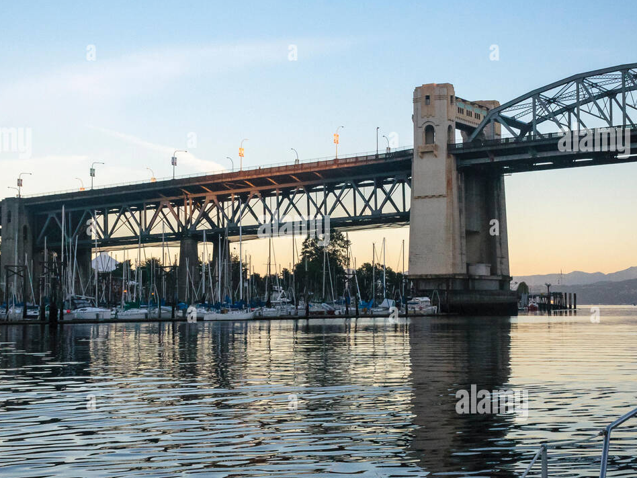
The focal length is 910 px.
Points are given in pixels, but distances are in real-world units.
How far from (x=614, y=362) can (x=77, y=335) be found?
43.3 m

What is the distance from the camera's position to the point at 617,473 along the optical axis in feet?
48.3

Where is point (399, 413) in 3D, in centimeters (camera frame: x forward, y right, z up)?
(2235, 200, -431)

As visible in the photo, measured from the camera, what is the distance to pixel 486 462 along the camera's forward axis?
15.6 m

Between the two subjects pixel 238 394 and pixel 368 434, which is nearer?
pixel 368 434

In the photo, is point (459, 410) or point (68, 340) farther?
point (68, 340)

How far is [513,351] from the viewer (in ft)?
164

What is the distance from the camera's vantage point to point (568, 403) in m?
25.4

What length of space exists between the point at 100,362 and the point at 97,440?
23769 millimetres

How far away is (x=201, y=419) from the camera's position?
834 inches

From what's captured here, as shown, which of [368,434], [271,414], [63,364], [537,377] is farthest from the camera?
[63,364]

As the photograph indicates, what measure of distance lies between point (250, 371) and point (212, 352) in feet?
44.2

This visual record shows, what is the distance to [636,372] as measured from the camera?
35872mm

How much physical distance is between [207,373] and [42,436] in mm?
16620

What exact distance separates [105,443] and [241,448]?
9.19 ft

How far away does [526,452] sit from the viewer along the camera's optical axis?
16.8 m

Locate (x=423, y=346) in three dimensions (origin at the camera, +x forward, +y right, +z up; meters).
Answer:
(53.97, 6.25, -6.39)

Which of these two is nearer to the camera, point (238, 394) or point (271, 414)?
point (271, 414)

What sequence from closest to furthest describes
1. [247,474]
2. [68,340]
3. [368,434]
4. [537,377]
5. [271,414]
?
1. [247,474]
2. [368,434]
3. [271,414]
4. [537,377]
5. [68,340]

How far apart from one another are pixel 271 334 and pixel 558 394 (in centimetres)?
4684

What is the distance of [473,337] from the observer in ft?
217

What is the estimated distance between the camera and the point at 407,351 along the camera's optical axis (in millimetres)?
49620

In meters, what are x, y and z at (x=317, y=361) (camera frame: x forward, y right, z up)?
(41.71, -0.05, -5.63)
